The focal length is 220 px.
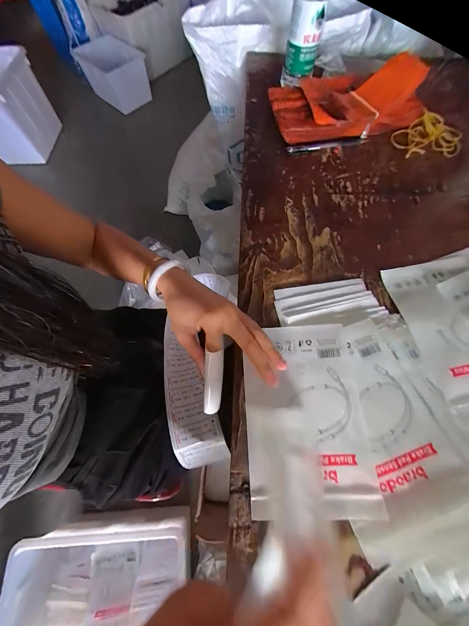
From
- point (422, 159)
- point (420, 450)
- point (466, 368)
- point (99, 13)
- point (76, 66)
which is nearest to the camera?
point (420, 450)

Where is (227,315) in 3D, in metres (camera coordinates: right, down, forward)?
(-0.008, 0.003, 0.244)

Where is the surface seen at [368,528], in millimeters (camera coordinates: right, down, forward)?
(128, 206, 214)

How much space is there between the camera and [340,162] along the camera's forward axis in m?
0.41

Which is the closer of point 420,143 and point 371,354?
point 371,354

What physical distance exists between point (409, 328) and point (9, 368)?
0.43 meters

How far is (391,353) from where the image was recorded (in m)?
0.28

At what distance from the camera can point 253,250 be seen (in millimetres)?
338

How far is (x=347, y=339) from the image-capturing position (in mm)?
284

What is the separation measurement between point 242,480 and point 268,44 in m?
0.87

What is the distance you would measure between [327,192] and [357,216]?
6.8 cm

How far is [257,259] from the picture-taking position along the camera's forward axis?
0.34m

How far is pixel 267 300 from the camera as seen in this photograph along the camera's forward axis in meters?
0.31

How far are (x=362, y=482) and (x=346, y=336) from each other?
0.15 m

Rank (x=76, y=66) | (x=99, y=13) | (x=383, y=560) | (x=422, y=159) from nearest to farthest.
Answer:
(x=383, y=560) < (x=422, y=159) < (x=99, y=13) < (x=76, y=66)

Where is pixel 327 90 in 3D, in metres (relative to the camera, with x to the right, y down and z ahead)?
(0.178, -0.425, 0.427)

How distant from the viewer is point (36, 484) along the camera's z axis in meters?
0.30

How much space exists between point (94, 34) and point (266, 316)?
2.42 meters

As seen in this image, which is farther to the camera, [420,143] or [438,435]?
[420,143]

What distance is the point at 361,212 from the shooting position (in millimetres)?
368

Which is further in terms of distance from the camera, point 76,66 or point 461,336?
point 76,66

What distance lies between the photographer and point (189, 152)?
3.385 feet

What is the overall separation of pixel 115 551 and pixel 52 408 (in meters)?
0.84
